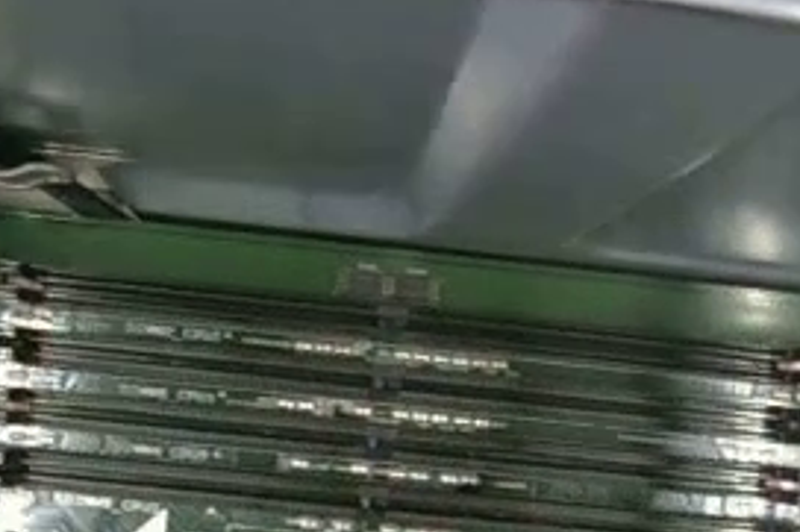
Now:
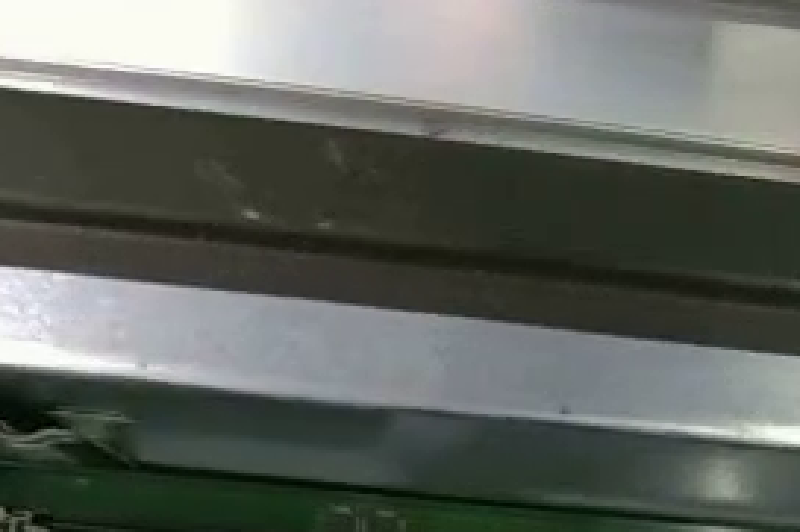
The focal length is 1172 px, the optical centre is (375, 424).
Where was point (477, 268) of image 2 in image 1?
out of view
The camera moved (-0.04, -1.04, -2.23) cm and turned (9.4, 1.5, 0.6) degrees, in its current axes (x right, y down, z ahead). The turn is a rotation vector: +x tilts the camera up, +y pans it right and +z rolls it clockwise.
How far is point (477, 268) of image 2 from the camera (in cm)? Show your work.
In image 1: out of view, so can't triangulate
Depth by eye ~ 7.9 cm
